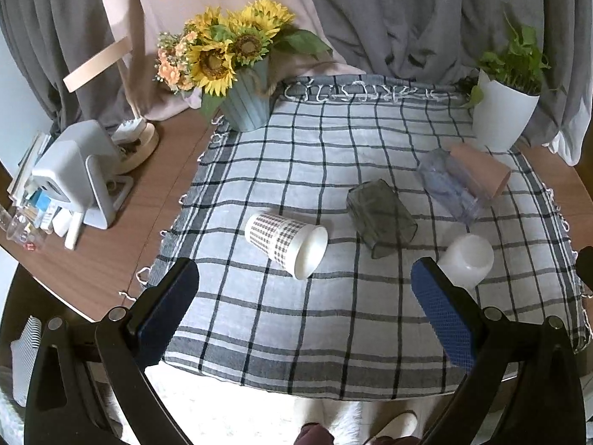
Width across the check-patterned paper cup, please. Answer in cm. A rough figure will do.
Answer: 6 cm
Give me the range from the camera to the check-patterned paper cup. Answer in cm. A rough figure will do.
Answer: 28 cm
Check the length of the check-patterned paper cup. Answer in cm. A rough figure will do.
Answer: 11 cm
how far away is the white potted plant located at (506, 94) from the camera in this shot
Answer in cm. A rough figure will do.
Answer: 34 cm
